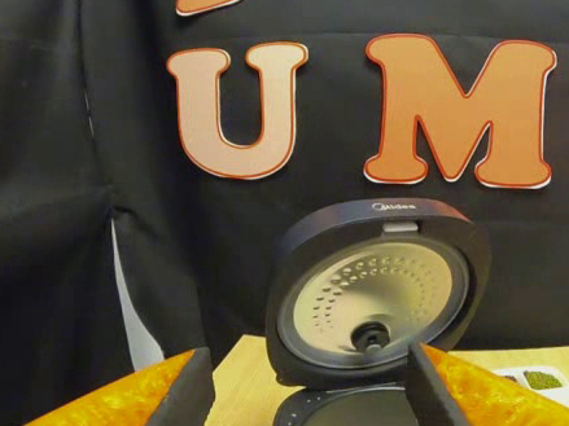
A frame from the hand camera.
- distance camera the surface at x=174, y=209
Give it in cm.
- Roughly 103.4 cm from the viewpoint.
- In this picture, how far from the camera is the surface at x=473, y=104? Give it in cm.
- I'd say 69.4 cm.
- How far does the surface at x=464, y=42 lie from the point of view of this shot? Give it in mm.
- It's about 671 mm away.
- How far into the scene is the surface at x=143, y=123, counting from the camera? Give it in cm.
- Roughly 96.1 cm.
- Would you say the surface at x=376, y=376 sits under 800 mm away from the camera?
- Yes.
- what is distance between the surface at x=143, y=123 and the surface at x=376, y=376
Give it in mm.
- I'd say 837 mm.
